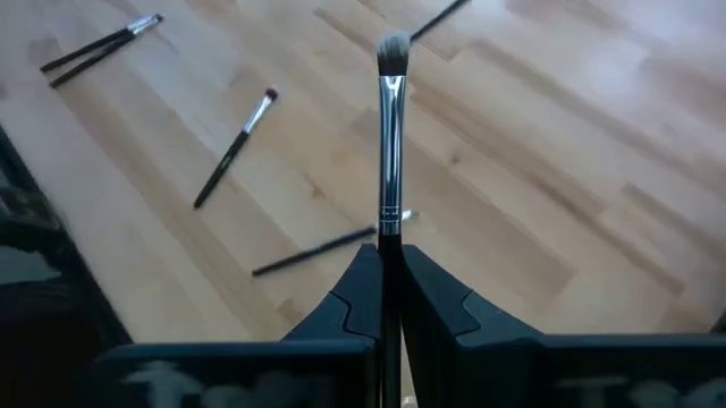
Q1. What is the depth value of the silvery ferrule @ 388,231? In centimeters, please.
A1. 10.1

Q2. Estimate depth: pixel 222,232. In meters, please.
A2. 0.311

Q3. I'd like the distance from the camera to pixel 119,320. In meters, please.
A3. 0.292

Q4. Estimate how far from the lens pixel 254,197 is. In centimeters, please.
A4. 32.0

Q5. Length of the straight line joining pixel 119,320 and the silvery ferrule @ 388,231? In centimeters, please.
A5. 28.9

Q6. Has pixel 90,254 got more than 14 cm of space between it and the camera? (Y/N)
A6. Y.

